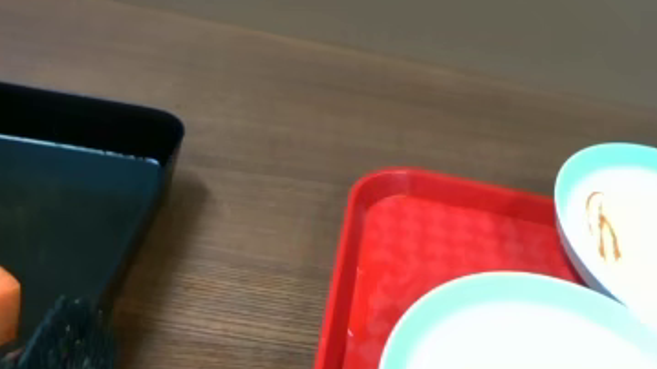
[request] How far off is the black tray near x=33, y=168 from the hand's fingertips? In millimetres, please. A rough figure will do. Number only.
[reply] 332
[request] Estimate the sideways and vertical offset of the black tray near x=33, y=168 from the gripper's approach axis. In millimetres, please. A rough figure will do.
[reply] left 218, down 102
